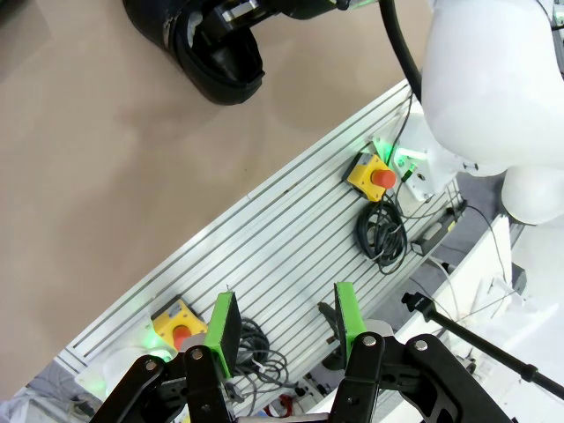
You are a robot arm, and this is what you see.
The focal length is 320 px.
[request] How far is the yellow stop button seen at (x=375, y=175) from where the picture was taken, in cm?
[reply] roughly 61.6 cm
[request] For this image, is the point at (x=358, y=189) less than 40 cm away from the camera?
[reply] no
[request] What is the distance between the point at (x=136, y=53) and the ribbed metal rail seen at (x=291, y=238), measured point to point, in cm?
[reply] roughly 45.1 cm
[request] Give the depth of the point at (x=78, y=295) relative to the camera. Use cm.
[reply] roughly 36.7 cm
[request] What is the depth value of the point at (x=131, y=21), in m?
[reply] roughly 0.310 m
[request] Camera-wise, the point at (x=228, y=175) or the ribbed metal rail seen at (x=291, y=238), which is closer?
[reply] the point at (x=228, y=175)
